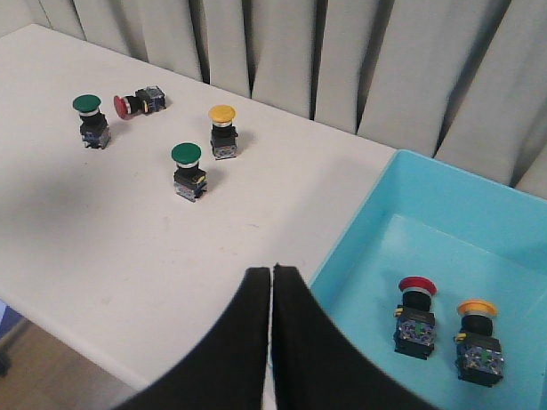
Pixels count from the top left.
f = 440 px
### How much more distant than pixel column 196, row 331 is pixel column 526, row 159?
Just about 5.9 in.

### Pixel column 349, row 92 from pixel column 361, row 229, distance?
That's roughly 10.3 in.

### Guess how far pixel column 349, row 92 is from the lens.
26.2 in or so.

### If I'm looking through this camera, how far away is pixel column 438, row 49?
Close to 21.7 in.

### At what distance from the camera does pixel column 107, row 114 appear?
Maybe 28.8 in.

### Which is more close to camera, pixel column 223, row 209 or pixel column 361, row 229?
Pixel column 361, row 229 is nearer.

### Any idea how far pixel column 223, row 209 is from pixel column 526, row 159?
Straight line: 17.1 in.

